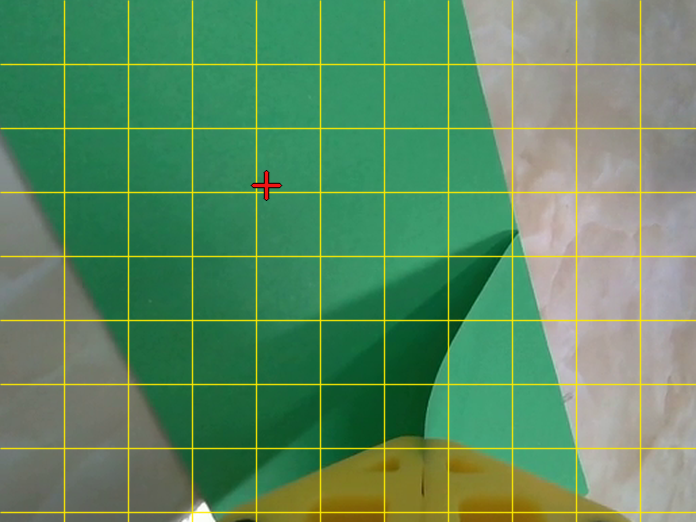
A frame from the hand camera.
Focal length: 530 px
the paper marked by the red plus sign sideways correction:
1.1in to the left
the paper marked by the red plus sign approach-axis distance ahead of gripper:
1.0in
